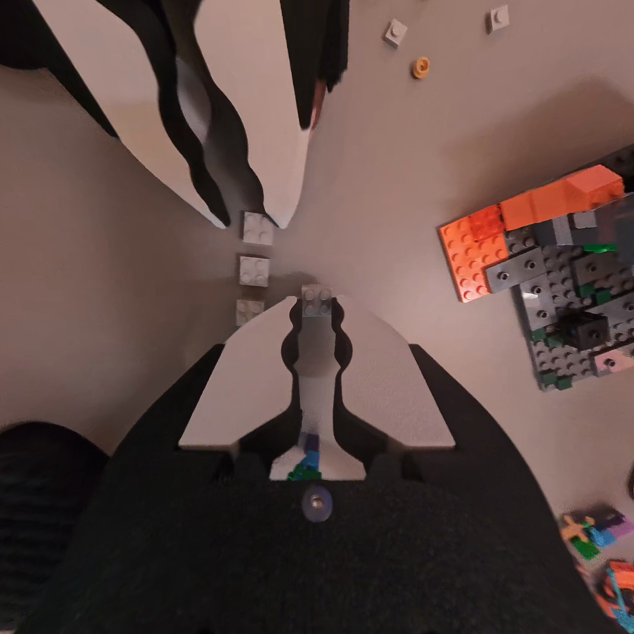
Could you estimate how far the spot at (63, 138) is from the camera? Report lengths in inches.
5.7in
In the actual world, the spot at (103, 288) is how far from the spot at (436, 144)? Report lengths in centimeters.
21.3cm
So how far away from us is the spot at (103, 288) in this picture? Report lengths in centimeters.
16.4cm
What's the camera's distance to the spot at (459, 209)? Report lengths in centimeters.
15.4cm
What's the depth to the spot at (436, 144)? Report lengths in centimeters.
14.6cm
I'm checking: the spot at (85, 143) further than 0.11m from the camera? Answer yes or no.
yes
